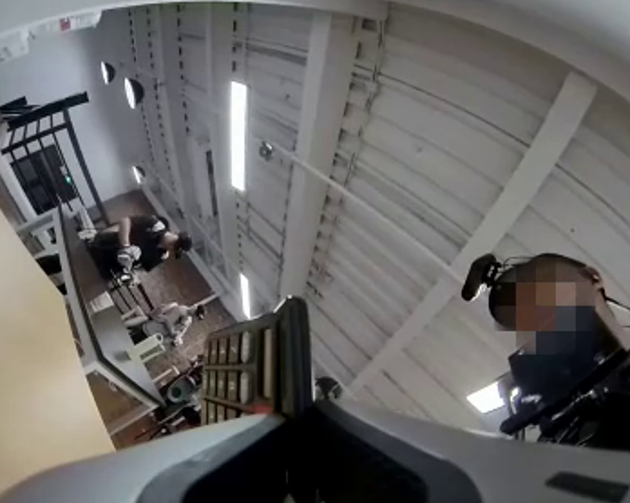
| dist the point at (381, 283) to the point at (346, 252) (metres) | 0.50 |
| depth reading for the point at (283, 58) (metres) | 2.44 |
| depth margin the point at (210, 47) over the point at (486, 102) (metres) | 1.26 |
